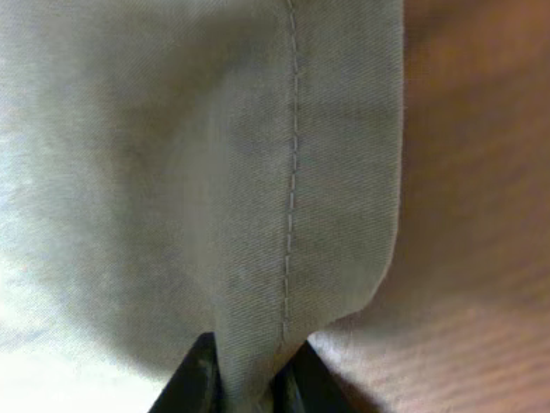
From this vantage point, how far off is pixel [397, 318]?
Answer:
~11.2 centimeters.
How far away from the viewer does pixel [73, 170] sit?
Answer:
~10.6 centimeters.
How far is pixel [477, 63] to pixel [333, 158]?
Answer:
~3.7 centimeters.
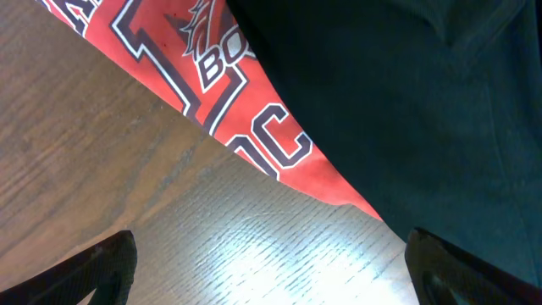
From this vantage point, how far off is pixel [472, 265]?
Answer:
~7.1 centimeters.
How far away from the viewer does pixel [317, 202] sit?
Answer:
~22.2 centimeters.
How far is pixel [55, 162] to pixel [472, 265]?
Answer:
~26.1 centimeters.
